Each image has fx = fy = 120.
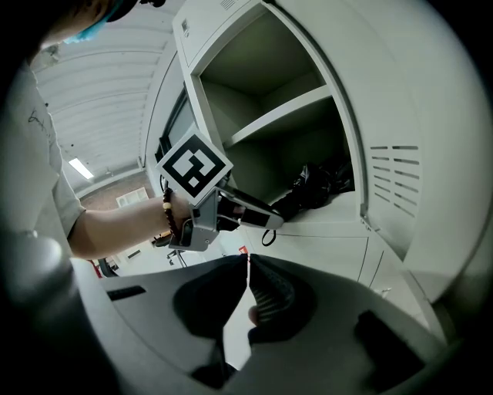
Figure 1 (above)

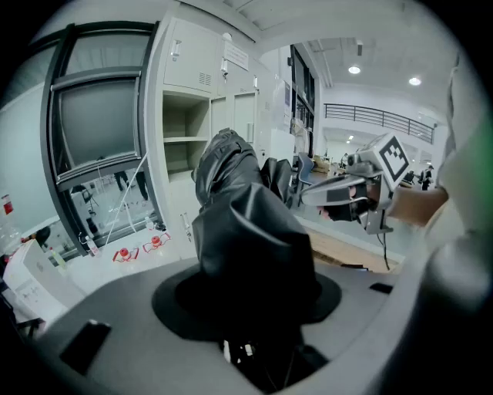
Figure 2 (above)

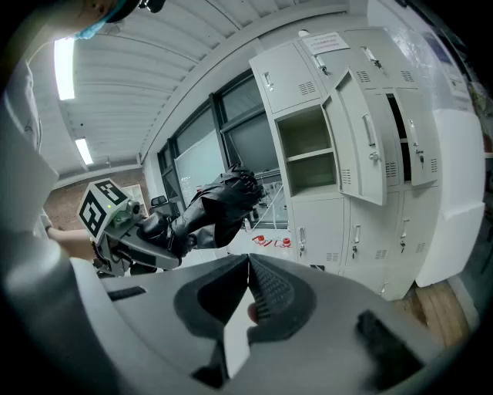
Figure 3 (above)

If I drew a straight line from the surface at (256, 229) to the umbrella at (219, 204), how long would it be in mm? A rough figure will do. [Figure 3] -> 1516 mm.
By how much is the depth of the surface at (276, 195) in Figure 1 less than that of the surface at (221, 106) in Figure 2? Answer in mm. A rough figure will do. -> 96 mm.
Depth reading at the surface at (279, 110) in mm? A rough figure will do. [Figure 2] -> 1108 mm.
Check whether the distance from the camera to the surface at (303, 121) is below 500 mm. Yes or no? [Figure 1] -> Yes.
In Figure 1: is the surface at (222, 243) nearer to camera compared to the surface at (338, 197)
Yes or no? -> No.
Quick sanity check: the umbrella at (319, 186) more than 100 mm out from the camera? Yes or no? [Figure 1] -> Yes.
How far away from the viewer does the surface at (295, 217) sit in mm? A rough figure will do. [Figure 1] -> 219 mm.
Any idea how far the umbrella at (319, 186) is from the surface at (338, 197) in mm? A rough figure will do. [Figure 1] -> 57 mm.
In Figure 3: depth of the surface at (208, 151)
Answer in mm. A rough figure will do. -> 1848 mm.
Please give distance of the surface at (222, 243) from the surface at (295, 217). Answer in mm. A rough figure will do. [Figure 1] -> 1491 mm.
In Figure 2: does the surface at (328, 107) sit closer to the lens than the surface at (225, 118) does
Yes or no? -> No.
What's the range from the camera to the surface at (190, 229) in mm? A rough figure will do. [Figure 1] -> 156 mm.
